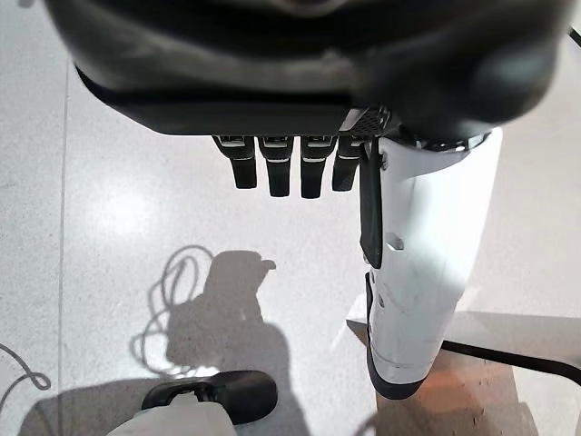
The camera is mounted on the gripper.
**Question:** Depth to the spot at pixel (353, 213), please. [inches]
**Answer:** 25.4 inches

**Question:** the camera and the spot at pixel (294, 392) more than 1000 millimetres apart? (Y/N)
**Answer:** N

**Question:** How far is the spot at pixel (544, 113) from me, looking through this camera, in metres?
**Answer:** 0.932 metres

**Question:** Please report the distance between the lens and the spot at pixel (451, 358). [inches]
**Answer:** 21.3 inches

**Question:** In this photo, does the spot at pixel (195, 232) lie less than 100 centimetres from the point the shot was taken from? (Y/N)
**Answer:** Y

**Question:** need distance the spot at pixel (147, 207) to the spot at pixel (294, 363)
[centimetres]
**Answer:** 38.0 centimetres

